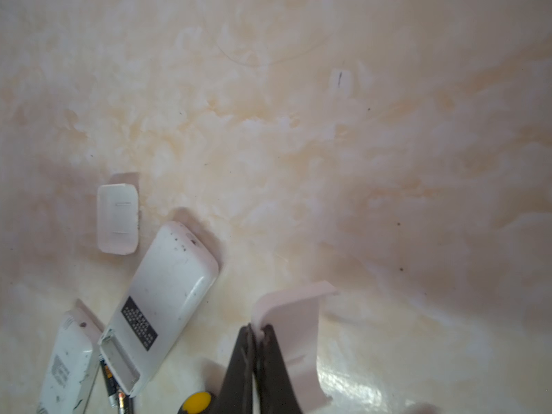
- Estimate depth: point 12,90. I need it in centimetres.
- The camera is 26.2 cm from point 12,90.
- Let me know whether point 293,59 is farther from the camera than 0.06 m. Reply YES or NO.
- YES.
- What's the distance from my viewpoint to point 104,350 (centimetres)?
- About 18.2 cm from the camera.
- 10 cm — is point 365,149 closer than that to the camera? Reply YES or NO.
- NO.
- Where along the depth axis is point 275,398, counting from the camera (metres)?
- Its depth is about 0.061 m.
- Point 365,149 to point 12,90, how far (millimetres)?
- Roughly 418 mm.
